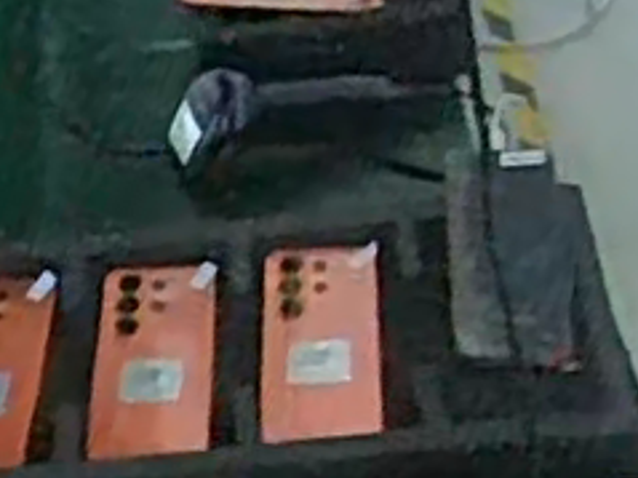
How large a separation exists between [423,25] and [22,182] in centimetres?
33.5

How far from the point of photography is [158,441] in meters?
0.99

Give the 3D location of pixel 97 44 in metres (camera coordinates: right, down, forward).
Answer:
(-0.169, -0.148, 1.184)

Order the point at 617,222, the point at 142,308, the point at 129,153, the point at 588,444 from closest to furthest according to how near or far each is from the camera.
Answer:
the point at 588,444 < the point at 142,308 < the point at 129,153 < the point at 617,222

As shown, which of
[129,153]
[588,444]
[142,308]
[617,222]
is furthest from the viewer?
[617,222]

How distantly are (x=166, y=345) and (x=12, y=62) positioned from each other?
0.928ft

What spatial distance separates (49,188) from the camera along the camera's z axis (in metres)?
1.13

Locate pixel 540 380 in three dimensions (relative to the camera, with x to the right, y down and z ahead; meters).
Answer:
(0.140, 0.089, 0.965)

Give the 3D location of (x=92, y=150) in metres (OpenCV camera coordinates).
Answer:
(-0.170, -0.066, 1.154)

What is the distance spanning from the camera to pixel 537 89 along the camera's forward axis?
2.09 metres

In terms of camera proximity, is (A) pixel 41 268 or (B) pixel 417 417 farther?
(A) pixel 41 268

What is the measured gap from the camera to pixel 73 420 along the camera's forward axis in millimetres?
1000

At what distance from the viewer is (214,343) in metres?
1.03

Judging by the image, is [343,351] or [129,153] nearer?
[343,351]

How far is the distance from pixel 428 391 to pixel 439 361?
23mm

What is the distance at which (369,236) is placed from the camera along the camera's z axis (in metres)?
1.05

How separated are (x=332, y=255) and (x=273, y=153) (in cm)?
15.4

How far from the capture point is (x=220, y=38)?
120.7 centimetres

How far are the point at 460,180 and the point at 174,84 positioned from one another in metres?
0.25

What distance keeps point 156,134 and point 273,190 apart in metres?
0.10

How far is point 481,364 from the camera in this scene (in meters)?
0.97

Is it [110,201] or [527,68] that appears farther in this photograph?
[527,68]

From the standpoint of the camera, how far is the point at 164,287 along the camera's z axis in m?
1.06
